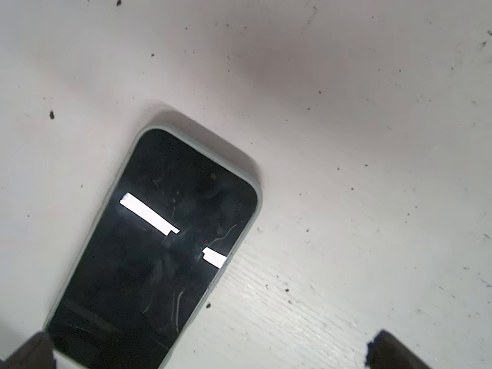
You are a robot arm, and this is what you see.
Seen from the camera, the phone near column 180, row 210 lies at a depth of 17.2 cm.
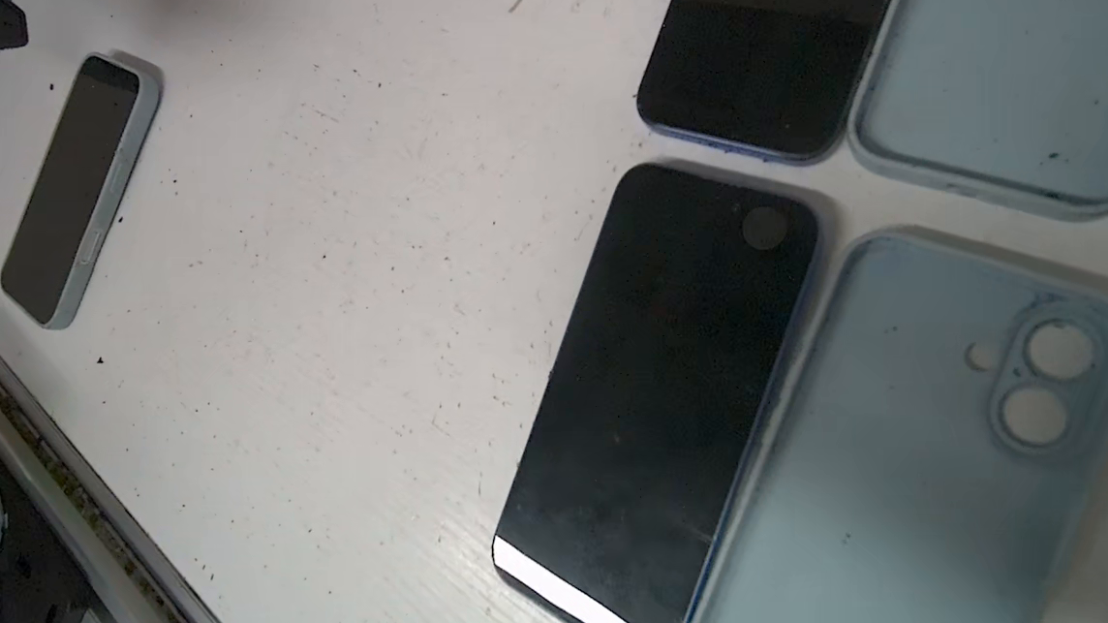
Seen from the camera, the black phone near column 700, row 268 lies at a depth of 21.5 cm.
